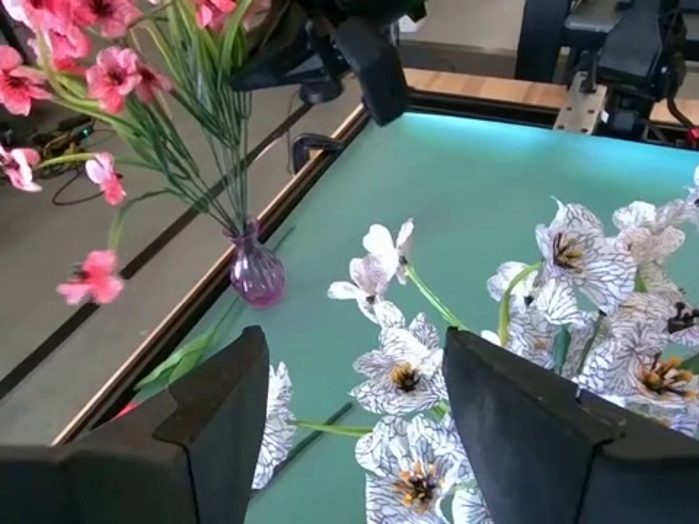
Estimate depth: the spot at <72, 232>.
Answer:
Roughly 2045 mm from the viewpoint.
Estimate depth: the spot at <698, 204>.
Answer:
Roughly 228 mm from the viewpoint.
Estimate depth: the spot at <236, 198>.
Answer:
Roughly 450 mm from the viewpoint.
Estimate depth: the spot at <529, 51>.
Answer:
Roughly 936 mm from the viewpoint.
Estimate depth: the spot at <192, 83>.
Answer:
Roughly 326 mm from the viewpoint.
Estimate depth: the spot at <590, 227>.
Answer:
Roughly 146 mm from the viewpoint.
